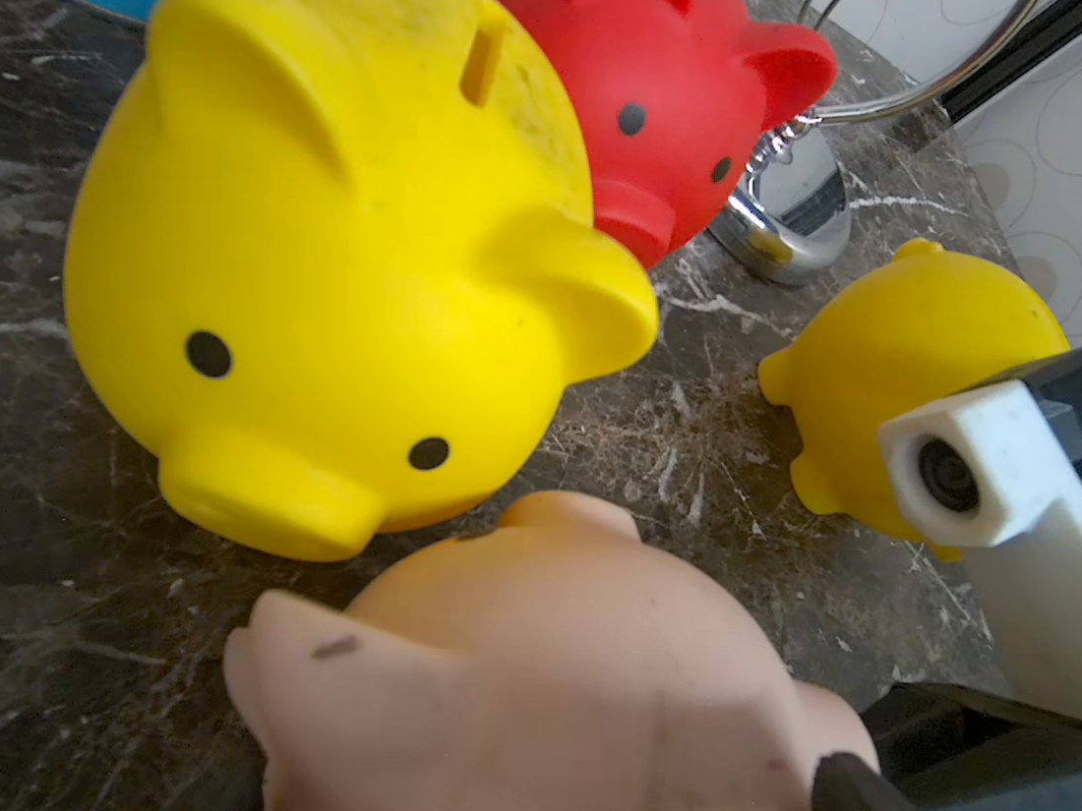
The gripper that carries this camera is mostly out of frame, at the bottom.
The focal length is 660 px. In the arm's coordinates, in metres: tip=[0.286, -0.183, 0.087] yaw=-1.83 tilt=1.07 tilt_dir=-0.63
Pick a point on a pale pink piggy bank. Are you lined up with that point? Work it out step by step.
Pale pink piggy bank: pixel (573, 659)
Where the gripper would land if it went straight down: (530, 792)
Offset right in the picture ≈ -0.001 m
Offset up in the picture ≈ 0.015 m
Picture right, in the arm's axes = (cos(yaw), sin(yaw)) = (cos(-1.83), sin(-1.83)) = (-0.256, -0.967)
Picture up, in the arm's axes = (-sin(yaw), cos(yaw)) = (0.967, -0.256)
Move = offset right * picture right + offset up * picture up = -0.001 * (-0.256, -0.967) + 0.015 * (0.967, -0.256) = (0.015, -0.003) m
Goal = tip + move = (0.286, -0.183) + (0.015, -0.003) = (0.301, -0.186) m
Length of the move = sqrt(0.015^2 + (-0.003)^2) = 0.015 m
Lined up (within 0.02 m)? 0.015 < 0.02, so yes
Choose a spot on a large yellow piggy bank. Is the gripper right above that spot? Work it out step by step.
Large yellow piggy bank: pixel (351, 286)
Where the gripper would land if it went straight down: (530, 792)
Offset right in the picture ≈ -0.039 m
Offset up in the picture ≈ 0.064 m
Picture right, in the arm's axes = (cos(yaw), sin(yaw)) = (cos(-1.83), sin(-1.83)) = (-0.256, -0.967)
Picture up, in the arm's axes = (-sin(yaw), cos(yaw)) = (0.967, -0.256)
Move = offset right * picture right + offset up * picture up = -0.039 * (-0.256, -0.967) + 0.064 * (0.967, -0.256) = (0.072, 0.021) m
Goal = tip + move = (0.286, -0.183) + (0.072, 0.021) = (0.358, -0.162) m
Length of the move = sqrt(0.072^2 + 0.021^2) = 0.075 m
Lined up (within 0.02 m)? 0.075 >= 0.02, so no
